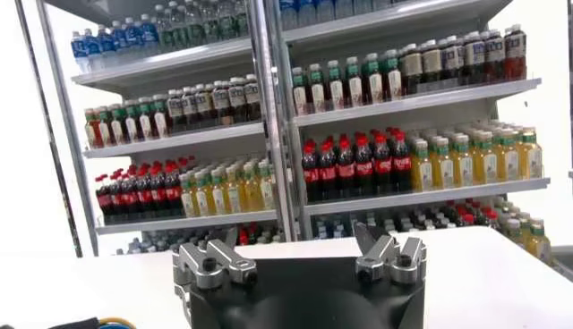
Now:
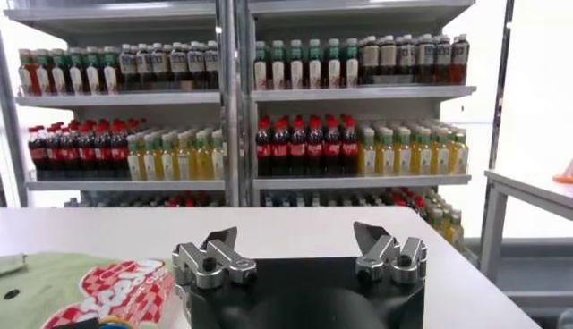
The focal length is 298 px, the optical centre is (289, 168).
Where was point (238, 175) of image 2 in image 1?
[287, 203]
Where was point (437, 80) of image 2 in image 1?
[492, 79]
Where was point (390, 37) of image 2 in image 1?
[432, 42]
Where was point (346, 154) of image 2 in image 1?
[398, 169]
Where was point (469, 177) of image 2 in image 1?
[547, 180]
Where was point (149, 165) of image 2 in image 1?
[201, 202]
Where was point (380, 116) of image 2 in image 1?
[431, 125]
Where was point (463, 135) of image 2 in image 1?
[532, 134]
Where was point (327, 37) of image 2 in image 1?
[364, 52]
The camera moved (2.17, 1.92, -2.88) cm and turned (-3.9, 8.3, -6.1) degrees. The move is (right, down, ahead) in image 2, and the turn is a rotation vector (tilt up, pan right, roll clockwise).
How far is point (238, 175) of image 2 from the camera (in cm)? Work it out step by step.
Same point in image 1: (287, 203)
Lens distortion: small
With the camera's turn undone = (287, 203) rotated by (3.9, -8.3, 6.1) degrees = (241, 180)
Parallax in y = 180 - 175 = 5 px, too small to triangulate
Depth by eye: about 111.7 cm
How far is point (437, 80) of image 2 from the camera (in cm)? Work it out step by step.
Same point in image 1: (492, 79)
Lens distortion: small
With the camera's turn undone = (492, 79) rotated by (3.9, -8.3, 6.1) degrees = (446, 84)
Parallax in x = 446 - 437 = 9 px, too small to triangulate
Depth by eye: about 117.7 cm
